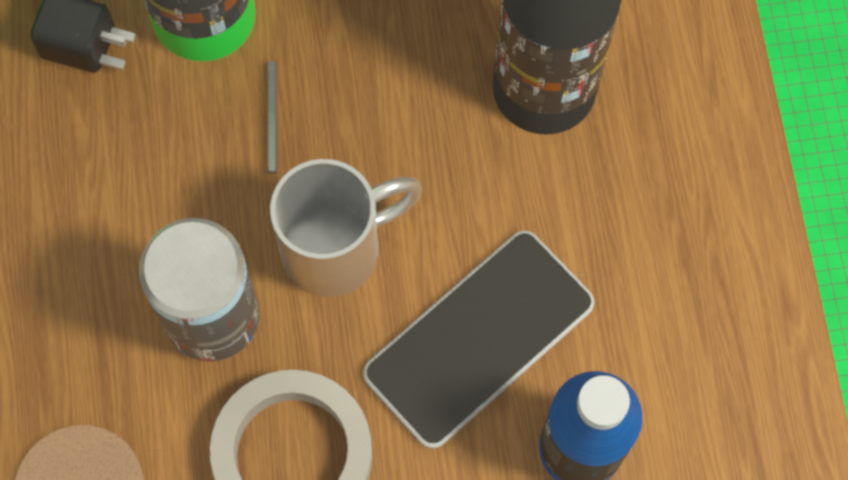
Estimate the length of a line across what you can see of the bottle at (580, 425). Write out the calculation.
True size ≈ 5.5 cm
Opposite edges: (548, 414), (633, 444)
Size in pixels = √((633 - 548)² + (444 - 414)²) = 90 px
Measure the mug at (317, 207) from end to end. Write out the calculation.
True size ≈ 8.0 cm
Opposite edges: (278, 183), (377, 245)
Size in pixels = √((377 - 278)² + (245 - 183)²) = 117 px
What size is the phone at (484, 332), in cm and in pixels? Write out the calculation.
True size ≈ 15.7 cm
Opposite edges: (394, 413), (562, 263)
Size in pixels = √((562 - 394)² + (413 - 263)²) = 225 px
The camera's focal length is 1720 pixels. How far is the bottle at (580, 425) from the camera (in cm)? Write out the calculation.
Depth = focal length × true size / size in pixels = 1720 × 5.5 / 90 = 105.1 cm
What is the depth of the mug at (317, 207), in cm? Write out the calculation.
Depth = focal length × true size / size in pixels = 1720 × 8.0 / 117 = 117.6 cm
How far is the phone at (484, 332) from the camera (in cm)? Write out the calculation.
Depth = focal length × true size / size in pixels = 1720 × 15.7 / 225 = 120.0 cm
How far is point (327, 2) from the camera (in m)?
1.263
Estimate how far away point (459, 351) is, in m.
1.175
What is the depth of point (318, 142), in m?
1.230
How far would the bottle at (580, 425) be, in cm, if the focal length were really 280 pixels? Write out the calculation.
Depth = focal length × true size / size in pixels = 280 × 5.5 / 90 = 17.1 cm
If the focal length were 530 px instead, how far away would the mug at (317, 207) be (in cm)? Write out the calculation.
Depth = focal length × true size / size in pixels = 530 × 8.0 / 117 = 36.2 cm
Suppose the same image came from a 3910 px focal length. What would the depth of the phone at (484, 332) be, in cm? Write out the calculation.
Depth = focal length × true size / size in pixels = 3910 × 15.7 / 225 = 272.8 cm
